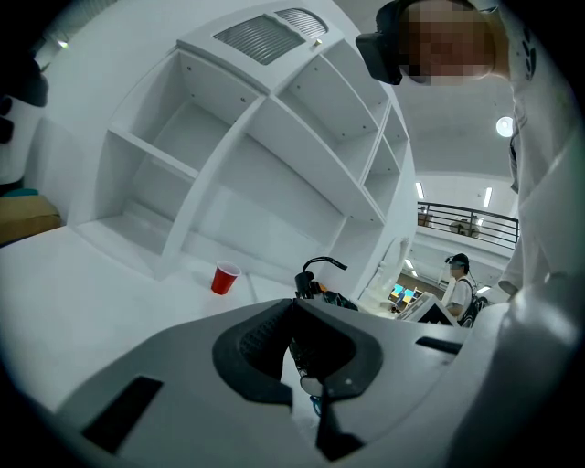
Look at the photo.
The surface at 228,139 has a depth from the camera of 25.6 centimeters.
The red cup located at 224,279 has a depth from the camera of 34.4 centimeters.
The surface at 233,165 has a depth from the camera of 49.2 centimeters.
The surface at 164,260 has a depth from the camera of 25.1 centimeters.
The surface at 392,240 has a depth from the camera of 128.7 centimeters.
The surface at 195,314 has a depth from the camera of 23.4 centimeters.
